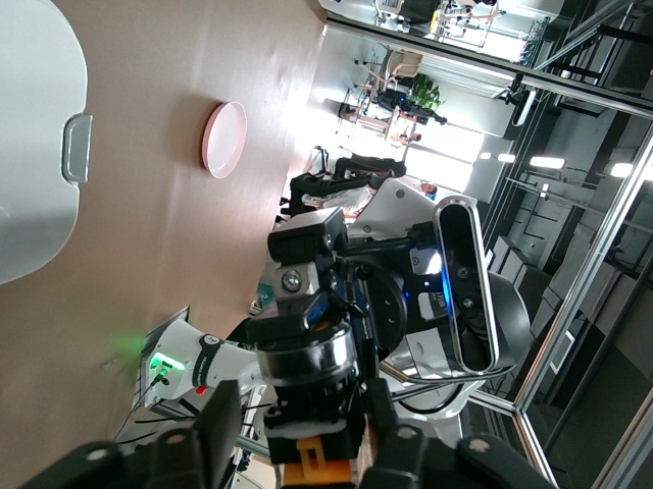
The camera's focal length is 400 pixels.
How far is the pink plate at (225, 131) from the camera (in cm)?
91.9
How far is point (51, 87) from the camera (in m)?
0.306
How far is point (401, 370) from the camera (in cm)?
34.0
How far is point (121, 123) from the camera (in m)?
0.602
